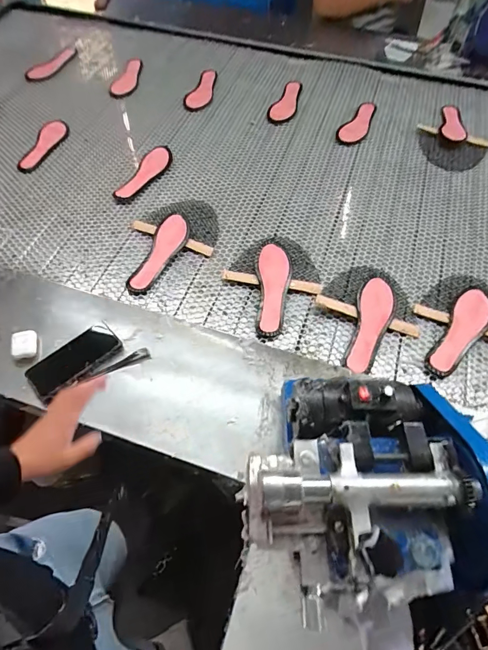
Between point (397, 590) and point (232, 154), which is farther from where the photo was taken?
point (232, 154)

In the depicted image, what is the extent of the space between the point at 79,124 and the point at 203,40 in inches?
24.49

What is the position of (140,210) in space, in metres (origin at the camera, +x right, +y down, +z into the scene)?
(-0.258, -0.286, 0.965)

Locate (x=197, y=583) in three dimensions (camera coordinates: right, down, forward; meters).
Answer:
(-0.138, 0.768, 1.148)

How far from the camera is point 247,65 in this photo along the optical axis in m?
1.35

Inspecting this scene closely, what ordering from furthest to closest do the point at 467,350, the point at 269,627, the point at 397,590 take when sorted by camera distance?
the point at 467,350 → the point at 269,627 → the point at 397,590

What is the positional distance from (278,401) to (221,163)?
28.51 inches

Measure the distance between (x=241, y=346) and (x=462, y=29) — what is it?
4.391 ft

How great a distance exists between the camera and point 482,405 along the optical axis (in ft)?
2.37

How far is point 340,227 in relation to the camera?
0.96 m

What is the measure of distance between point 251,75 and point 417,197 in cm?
72.2

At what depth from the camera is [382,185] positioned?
3.440ft

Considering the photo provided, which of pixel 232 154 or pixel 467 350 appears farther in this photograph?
pixel 232 154

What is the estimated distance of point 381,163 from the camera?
1096 millimetres

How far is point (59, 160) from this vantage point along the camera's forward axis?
1088 millimetres

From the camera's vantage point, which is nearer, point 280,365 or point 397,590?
point 397,590

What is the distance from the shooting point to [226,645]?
0.52m

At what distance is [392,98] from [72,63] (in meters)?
1.12

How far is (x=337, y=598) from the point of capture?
0.53 m

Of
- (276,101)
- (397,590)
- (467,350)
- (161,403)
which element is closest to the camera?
(397,590)

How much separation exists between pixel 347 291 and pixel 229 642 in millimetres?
652

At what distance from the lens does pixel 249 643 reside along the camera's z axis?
1.701ft

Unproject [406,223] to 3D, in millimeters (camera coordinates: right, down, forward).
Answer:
(407, -254, 966)
